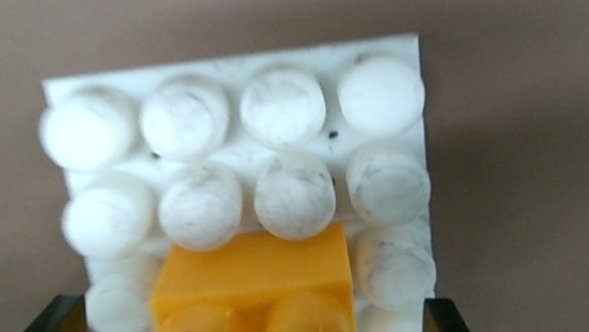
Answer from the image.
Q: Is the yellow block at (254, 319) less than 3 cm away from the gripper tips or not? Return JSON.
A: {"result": true}
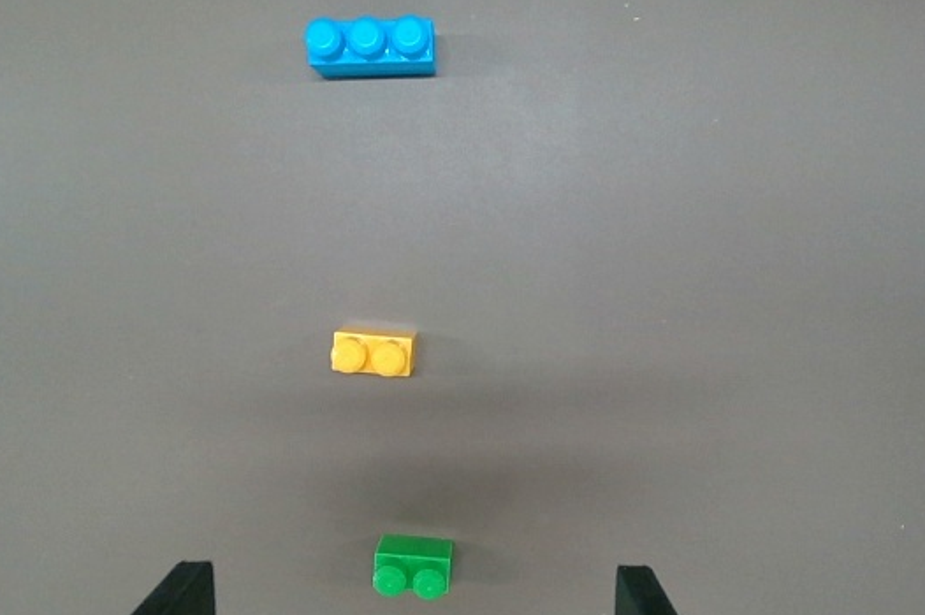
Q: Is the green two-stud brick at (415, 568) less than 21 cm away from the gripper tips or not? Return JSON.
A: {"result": false}
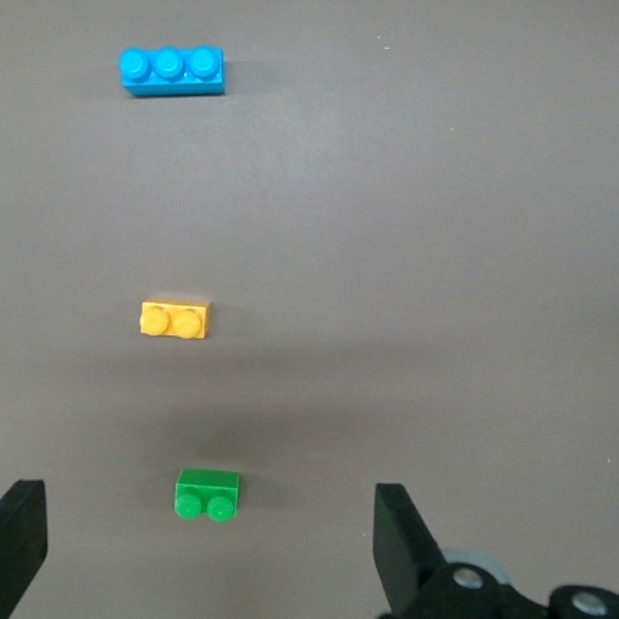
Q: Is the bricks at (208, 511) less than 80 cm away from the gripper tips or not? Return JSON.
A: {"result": true}
